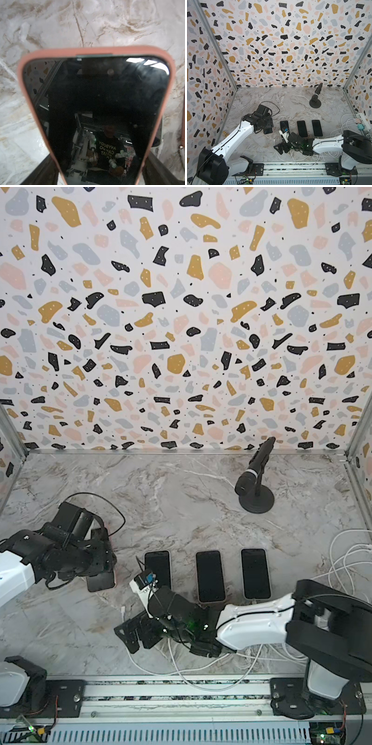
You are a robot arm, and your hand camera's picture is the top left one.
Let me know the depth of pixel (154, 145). About 218 millimeters.
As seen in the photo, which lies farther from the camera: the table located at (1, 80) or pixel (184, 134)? Looks like pixel (184, 134).
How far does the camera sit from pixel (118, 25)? Looks like 206 millimeters.
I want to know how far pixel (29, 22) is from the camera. Maybe 186 millimeters.
